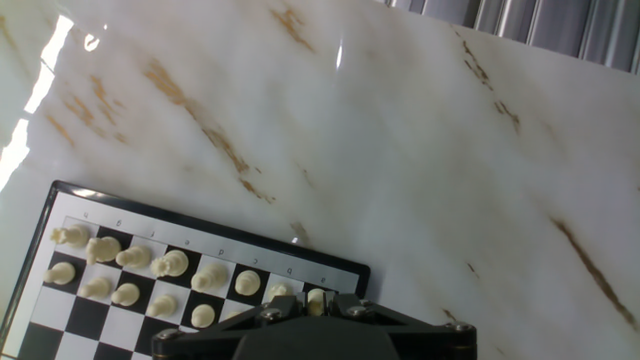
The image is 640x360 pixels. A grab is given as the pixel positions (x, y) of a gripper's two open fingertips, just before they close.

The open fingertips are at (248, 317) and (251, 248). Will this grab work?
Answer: Yes

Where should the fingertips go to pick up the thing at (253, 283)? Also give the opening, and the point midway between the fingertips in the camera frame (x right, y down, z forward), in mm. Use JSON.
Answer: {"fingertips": [[244, 309], [254, 257]], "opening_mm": 32, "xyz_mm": [-45, 67, 280]}

